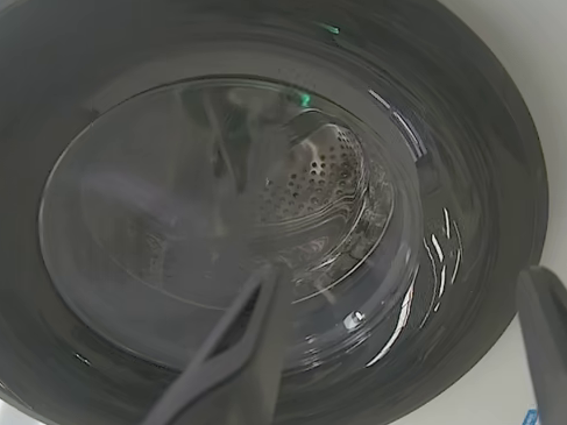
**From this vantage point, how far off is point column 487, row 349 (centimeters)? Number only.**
51.0

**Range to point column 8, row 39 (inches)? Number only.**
14.2

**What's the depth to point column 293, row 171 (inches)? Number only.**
19.4

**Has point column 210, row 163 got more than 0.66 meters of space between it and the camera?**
no

